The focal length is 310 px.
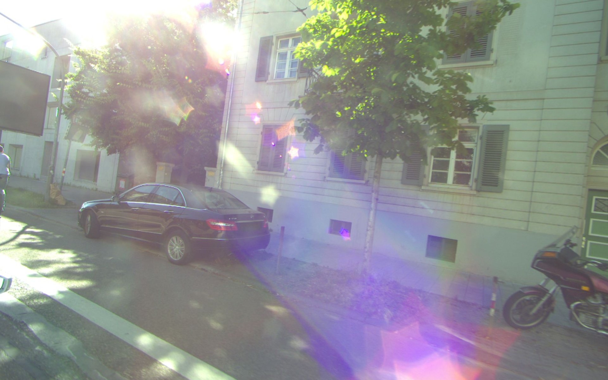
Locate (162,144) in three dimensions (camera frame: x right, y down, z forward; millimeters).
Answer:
(-6071, -2207, 13326)

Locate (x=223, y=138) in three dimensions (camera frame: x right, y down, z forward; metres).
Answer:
(-3.36, -2.36, 12.81)

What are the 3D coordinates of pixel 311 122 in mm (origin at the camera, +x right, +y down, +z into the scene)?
(108, -1335, 5660)

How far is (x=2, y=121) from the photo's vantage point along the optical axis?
15006mm

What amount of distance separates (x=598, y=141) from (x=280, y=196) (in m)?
8.76

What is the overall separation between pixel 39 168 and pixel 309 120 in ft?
95.3

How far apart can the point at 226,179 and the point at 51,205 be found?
6.34 m

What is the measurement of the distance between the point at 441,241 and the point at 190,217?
261 inches

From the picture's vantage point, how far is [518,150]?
780 centimetres

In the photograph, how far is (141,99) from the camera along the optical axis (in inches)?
532

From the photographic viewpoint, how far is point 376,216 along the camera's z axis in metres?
5.38

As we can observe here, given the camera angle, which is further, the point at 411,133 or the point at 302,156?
the point at 302,156

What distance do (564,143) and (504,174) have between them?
137 centimetres

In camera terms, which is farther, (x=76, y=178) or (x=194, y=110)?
(x=76, y=178)

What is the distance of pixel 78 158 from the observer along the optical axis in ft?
73.5

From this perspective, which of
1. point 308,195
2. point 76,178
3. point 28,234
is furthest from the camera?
point 76,178

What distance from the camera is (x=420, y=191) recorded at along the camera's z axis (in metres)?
8.86

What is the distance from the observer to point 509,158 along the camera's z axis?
786 centimetres

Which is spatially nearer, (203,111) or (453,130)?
(453,130)

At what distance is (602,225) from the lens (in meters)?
7.41

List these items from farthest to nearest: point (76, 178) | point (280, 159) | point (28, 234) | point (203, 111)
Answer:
1. point (76, 178)
2. point (203, 111)
3. point (280, 159)
4. point (28, 234)

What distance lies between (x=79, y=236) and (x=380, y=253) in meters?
7.89

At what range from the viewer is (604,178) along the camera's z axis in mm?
7254
